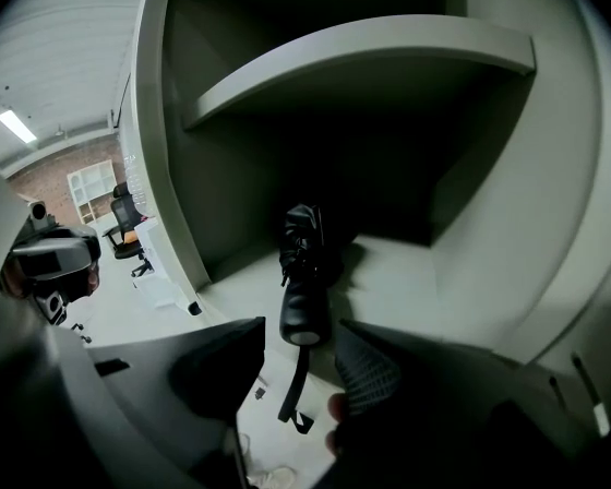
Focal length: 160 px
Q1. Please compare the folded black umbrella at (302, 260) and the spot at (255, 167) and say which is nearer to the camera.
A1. Pretty sure it's the folded black umbrella at (302, 260).

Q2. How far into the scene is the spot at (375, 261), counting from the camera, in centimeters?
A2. Its depth is about 23.0 centimeters.

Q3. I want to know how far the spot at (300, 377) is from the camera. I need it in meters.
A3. Depth: 0.103 meters.

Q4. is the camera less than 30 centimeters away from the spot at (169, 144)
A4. Yes

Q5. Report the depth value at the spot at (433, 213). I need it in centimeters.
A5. 25.1 centimeters from the camera.

